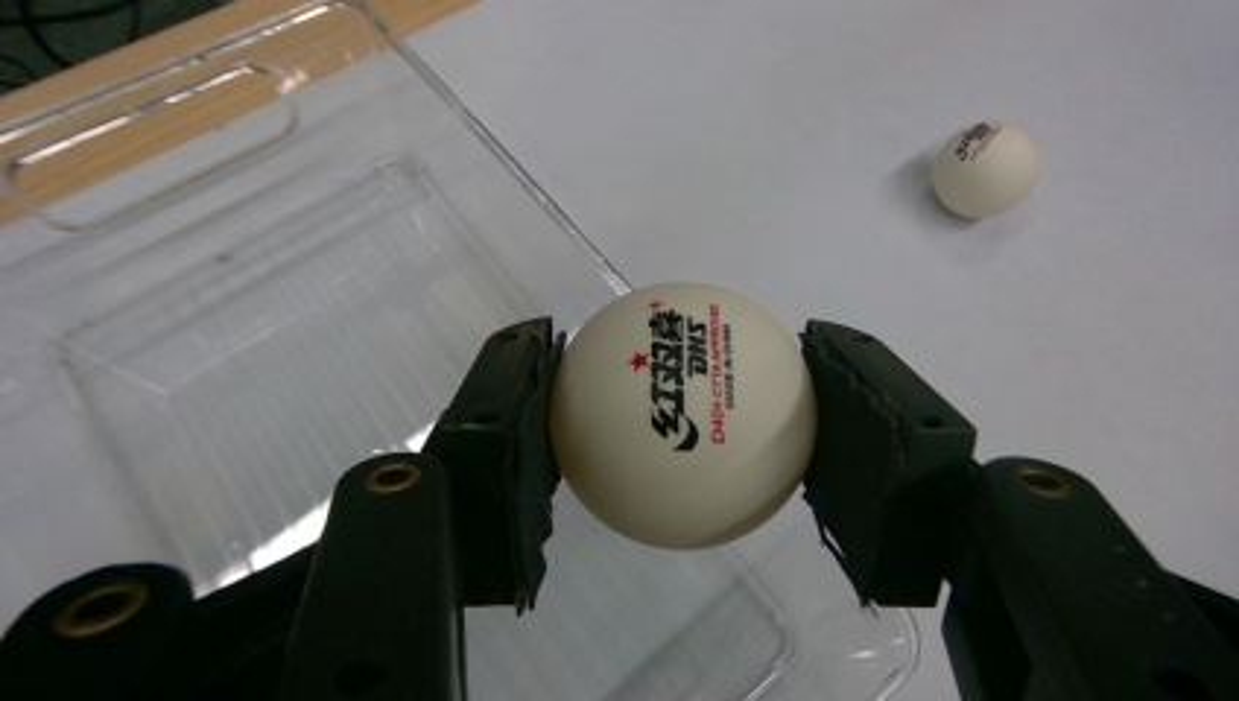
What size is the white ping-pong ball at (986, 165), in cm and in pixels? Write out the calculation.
Actual size ≈ 3.7 cm
Edges: (986, 124), (986, 217)
Size in pixels = 217 - 124 = 93 px
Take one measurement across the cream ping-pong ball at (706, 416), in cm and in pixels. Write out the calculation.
Actual size ≈ 3.3 cm
Edges: (550, 416), (816, 416)
Size in pixels = 816 - 550 = 266 px
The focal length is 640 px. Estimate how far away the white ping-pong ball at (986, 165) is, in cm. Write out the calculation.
Distance from the camera = focal length * actual size / size in pixels = 640 * 3.7 / 93 = 25.5 cm
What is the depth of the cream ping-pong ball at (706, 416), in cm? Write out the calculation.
Distance from the camera = focal length * actual size / size in pixels = 640 * 3.3 / 266 = 7.9 cm
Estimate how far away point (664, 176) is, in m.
0.28
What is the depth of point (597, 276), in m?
0.26
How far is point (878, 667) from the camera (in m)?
0.21
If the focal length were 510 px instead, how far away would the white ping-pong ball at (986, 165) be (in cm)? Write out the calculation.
Distance from the camera = focal length * actual size / size in pixels = 510 * 3.7 / 93 = 20.3 cm
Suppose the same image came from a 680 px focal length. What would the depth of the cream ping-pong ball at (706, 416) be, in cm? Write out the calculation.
Distance from the camera = focal length * actual size / size in pixels = 680 * 3.3 / 266 = 8.4 cm
